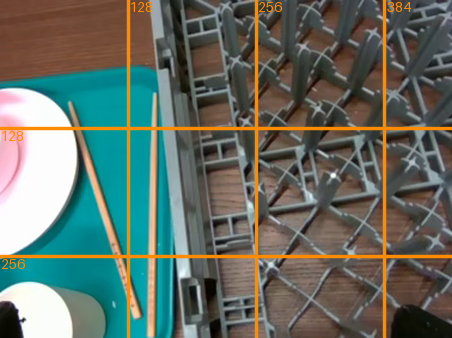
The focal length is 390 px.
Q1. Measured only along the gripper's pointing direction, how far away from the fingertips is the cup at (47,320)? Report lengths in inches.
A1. 5.4

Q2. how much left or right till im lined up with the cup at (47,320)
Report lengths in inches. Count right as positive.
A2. -4.5

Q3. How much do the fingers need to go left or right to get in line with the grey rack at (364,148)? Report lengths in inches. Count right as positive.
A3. +5.6

